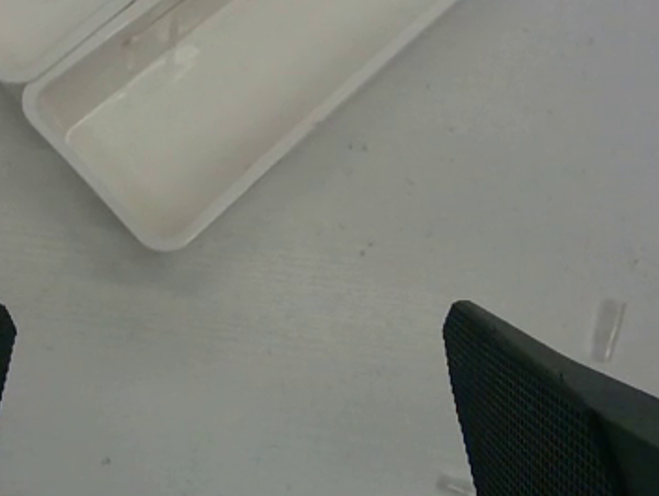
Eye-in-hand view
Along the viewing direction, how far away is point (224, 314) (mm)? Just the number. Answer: 362
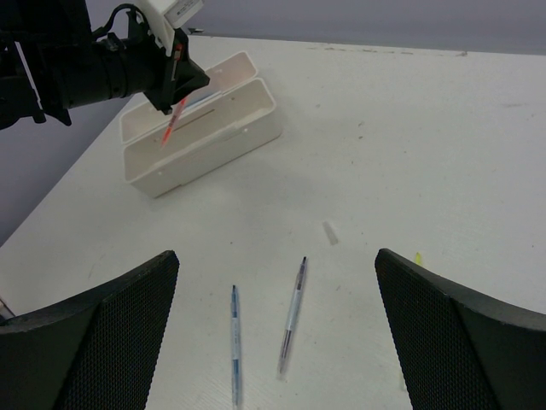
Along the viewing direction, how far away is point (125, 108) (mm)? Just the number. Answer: 765
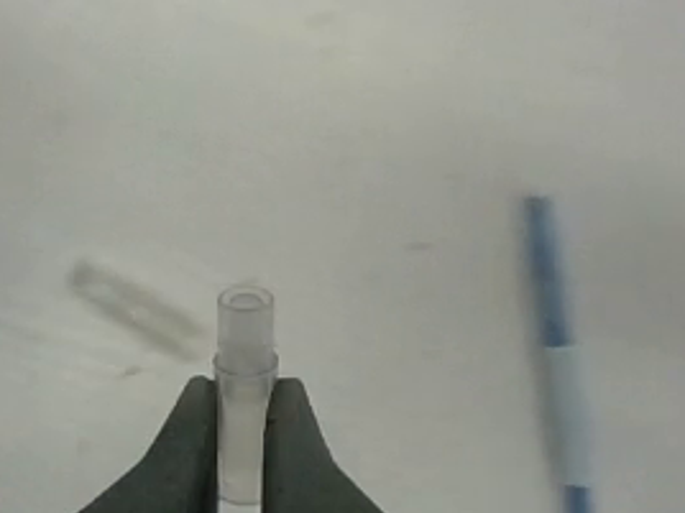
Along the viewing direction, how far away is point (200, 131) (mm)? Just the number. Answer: 227
